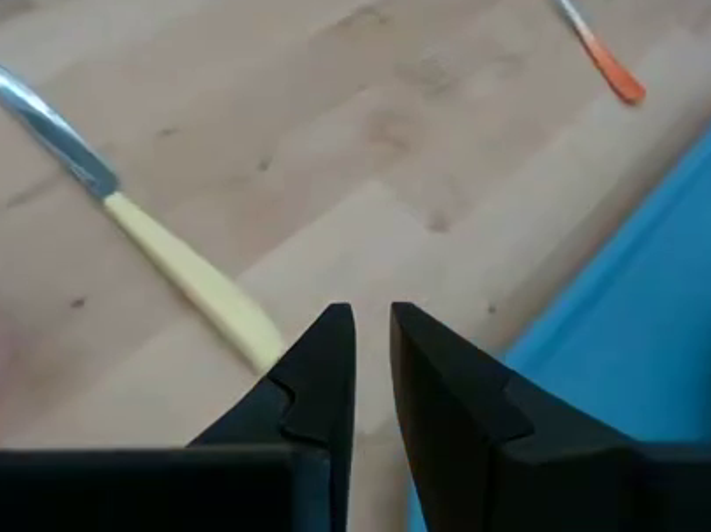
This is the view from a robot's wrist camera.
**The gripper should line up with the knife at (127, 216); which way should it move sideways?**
left

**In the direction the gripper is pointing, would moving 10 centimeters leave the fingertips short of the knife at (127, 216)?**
Yes.

